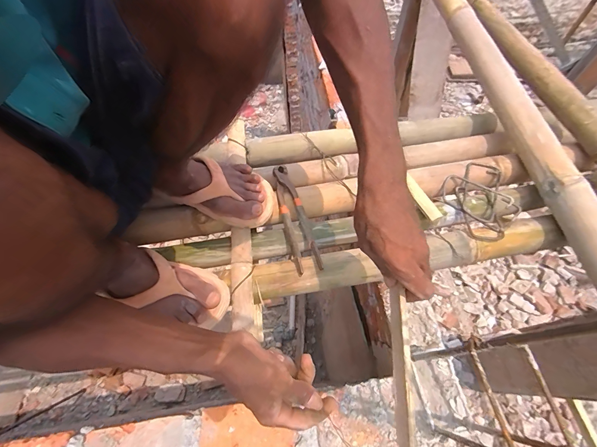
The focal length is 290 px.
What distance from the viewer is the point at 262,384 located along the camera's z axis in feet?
1.043

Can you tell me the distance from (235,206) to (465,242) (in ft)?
1.299

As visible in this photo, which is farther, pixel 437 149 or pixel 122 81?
pixel 437 149

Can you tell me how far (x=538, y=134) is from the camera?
0.518m

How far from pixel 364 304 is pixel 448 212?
0.318 meters

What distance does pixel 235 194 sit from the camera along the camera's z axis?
1.669 feet

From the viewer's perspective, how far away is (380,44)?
273mm

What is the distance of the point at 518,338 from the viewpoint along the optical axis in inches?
9.15

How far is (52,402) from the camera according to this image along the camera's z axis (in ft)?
6.845

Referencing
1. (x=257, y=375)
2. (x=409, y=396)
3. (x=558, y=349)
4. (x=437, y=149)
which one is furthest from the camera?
(x=558, y=349)

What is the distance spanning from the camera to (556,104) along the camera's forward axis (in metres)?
0.578

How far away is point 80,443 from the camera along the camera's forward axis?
1.540 feet

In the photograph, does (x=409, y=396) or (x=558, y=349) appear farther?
(x=558, y=349)

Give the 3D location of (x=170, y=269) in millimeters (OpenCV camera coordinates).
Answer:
(-198, 72, 458)

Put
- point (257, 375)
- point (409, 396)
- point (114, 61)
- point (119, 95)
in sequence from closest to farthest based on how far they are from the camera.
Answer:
1. point (114, 61)
2. point (119, 95)
3. point (409, 396)
4. point (257, 375)

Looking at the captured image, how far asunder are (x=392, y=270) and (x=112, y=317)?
0.314 metres

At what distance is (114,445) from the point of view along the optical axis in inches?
18.12

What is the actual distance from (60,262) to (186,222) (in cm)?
41.8

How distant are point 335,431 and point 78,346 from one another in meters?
0.377

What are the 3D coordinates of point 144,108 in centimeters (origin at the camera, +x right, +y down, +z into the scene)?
(-12.9, -9.7, 24.8)

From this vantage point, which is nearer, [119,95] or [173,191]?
[119,95]

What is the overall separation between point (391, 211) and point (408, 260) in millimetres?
53

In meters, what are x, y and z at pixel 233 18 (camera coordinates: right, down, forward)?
(-0.040, -0.128, 0.184)
